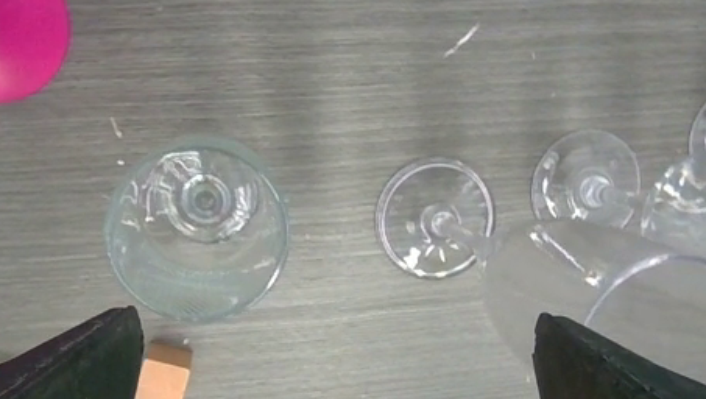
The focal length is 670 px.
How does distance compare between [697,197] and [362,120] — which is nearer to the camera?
[697,197]

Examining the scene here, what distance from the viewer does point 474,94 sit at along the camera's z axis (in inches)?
14.67

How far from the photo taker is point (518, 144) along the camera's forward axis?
381 millimetres

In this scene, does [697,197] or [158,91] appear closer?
[697,197]

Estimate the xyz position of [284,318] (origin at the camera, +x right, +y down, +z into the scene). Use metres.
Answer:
(-0.038, 0.067, 0.372)

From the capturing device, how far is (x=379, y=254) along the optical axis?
0.38m

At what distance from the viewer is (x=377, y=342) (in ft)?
1.26

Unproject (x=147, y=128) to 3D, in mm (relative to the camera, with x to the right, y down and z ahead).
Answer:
(-105, -36, 345)

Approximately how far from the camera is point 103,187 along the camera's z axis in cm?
34.6

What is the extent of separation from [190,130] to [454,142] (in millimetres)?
142

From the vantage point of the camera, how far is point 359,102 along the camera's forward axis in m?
0.36

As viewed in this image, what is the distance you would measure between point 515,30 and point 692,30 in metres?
0.11

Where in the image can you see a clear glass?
[198,225]

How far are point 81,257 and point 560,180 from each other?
0.27 meters

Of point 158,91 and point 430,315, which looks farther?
point 430,315

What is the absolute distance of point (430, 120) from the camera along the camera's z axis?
1.216 ft

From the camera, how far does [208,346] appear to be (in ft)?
1.20

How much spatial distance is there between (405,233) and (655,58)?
0.570ft
